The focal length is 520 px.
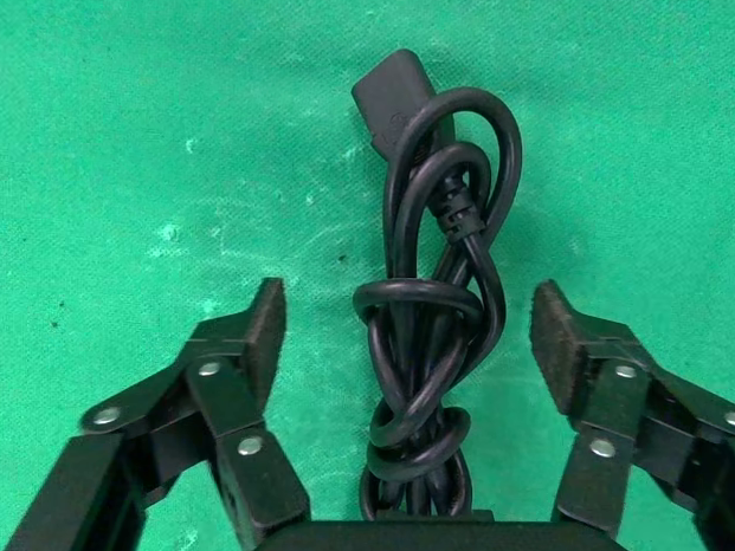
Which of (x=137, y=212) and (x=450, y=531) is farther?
(x=137, y=212)

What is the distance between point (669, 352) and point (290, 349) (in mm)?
143

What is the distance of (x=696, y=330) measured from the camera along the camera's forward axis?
190 mm

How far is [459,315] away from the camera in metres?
0.150

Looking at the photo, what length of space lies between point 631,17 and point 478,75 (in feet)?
0.175

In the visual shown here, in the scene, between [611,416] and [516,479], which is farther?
[516,479]

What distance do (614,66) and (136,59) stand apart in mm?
160

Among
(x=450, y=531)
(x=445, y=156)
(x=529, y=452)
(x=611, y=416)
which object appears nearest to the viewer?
(x=450, y=531)

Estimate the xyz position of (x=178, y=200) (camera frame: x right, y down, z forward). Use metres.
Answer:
(-0.066, -0.026, 0.183)

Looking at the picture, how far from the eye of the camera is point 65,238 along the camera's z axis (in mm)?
186

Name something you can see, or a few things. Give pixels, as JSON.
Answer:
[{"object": "power cord", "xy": [429, 336]}]

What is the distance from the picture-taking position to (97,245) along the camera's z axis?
186 mm

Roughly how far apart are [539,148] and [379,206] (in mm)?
59

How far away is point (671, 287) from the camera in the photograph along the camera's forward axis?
18.6 cm

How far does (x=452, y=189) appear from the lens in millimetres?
149

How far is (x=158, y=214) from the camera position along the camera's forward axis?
0.184 m

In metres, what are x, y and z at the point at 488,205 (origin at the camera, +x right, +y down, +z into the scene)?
(0.037, -0.021, 0.156)

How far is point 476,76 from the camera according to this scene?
0.173 m
